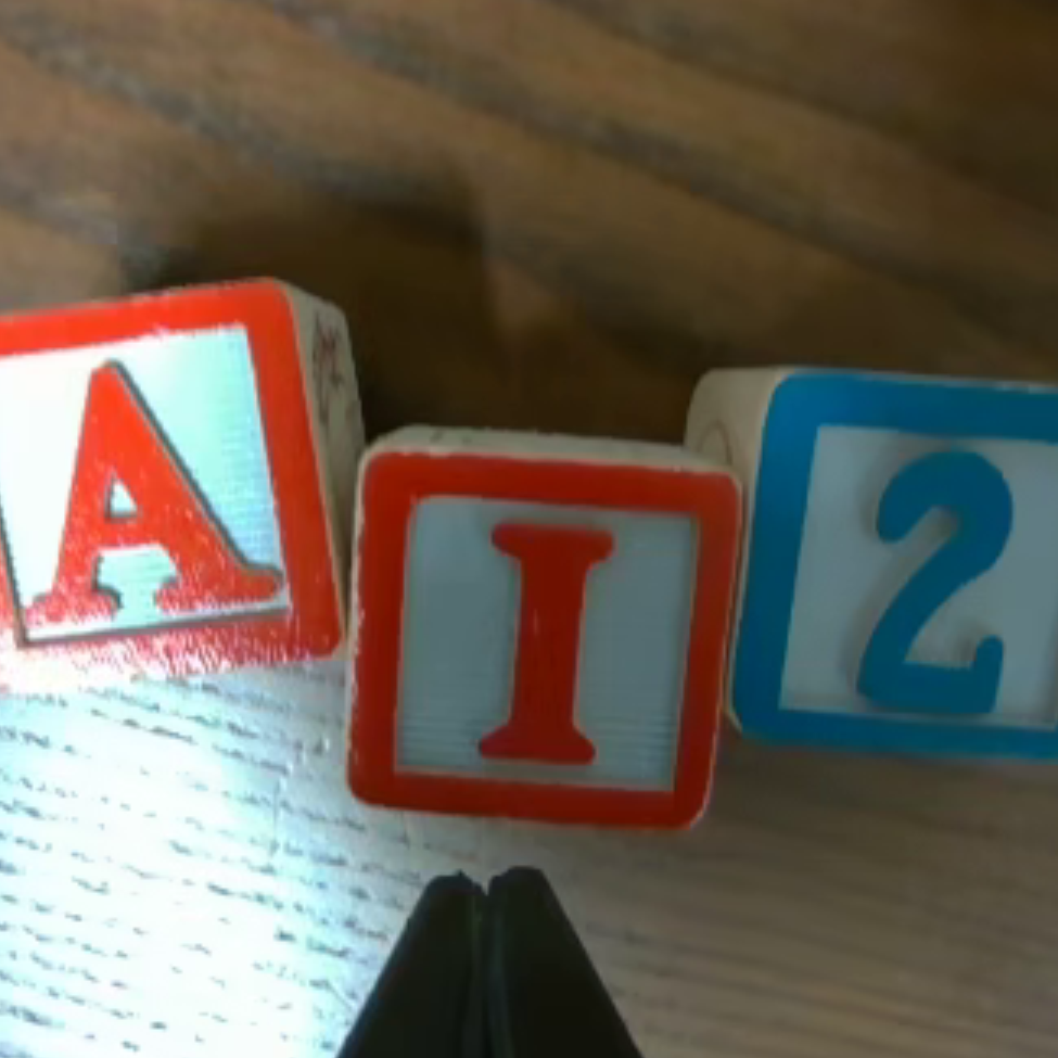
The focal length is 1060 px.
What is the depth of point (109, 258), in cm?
10.9
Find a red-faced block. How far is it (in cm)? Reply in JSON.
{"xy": [542, 555], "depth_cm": 8.4}
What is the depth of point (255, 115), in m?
0.107
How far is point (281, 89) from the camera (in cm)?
10.6
